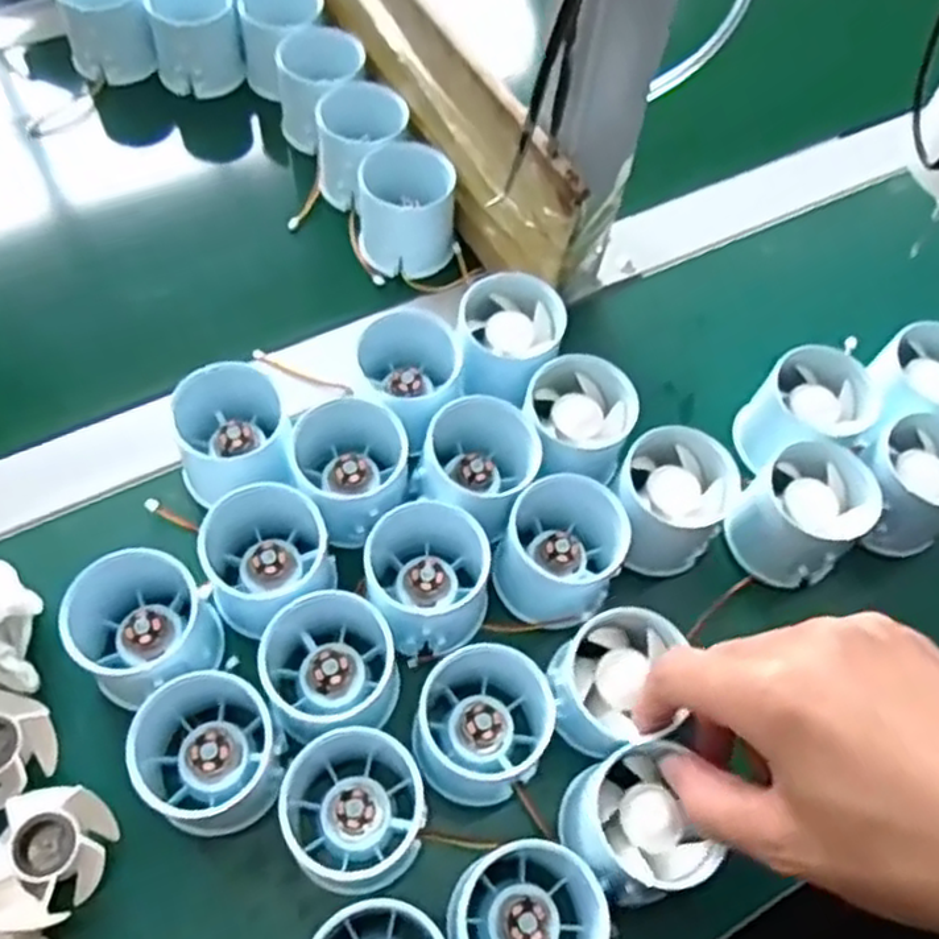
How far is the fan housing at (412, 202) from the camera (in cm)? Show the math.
Edge pixels: (405, 141), (405, 279)
Physical span: about 7.8 cm
Span in the image = 279 - 141 = 138 px
Focal length: about 870 px
Depth = focal length * physical span / span in the image = 870 * 7.8 / 138 = 49.2 cm
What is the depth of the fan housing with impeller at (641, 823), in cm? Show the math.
Edge pixels: (623, 746), (689, 890)
Physical span: about 6.1 cm
Span in the image = sqrt((689 - 623)^2 + (890 - 746)^2) = 158 px
Depth = focal length * physical span / span in the image = 870 * 6.1 / 158 = 33.6 cm
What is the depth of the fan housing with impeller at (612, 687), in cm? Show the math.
Edge pixels: (644, 608), (576, 751)
Physical span: about 6.6 cm
Span in the image = sqrt((644 - 576)^2 + (751 - 608)^2) = 158 px
Depth = focal length * physical span / span in the image = 870 * 6.6 / 158 = 36.3 cm
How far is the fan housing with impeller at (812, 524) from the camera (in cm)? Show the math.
Edge pixels: (858, 457), (745, 572)
Physical span: about 7.5 cm
Span in the image = sqrt((858 - 745)^2 + (572 - 457)^2) = 161 px
Depth = focal length * physical span / span in the image = 870 * 7.5 / 161 = 40.5 cm
